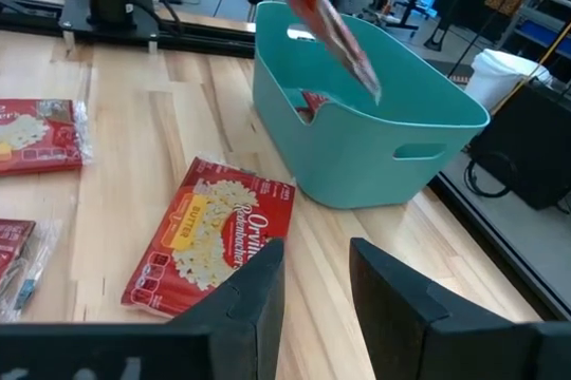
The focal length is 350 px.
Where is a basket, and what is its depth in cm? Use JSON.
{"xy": [365, 156], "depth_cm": 29.8}
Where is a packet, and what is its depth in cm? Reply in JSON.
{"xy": [228, 212], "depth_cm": 30.0}
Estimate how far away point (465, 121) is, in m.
0.356
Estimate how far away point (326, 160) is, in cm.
31.5
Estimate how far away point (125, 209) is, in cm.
28.7
